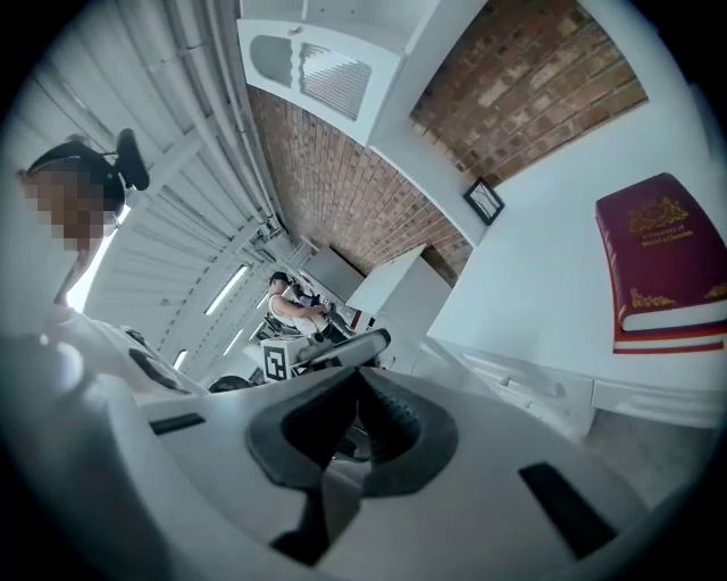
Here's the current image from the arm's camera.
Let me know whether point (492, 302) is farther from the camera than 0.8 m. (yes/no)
no
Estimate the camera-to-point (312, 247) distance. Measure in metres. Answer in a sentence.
Measured from the camera, point (312, 247) is 3.26 m away.
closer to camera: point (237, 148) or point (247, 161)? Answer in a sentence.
Between point (237, 148) and point (247, 161), the one closer to the camera is point (237, 148).
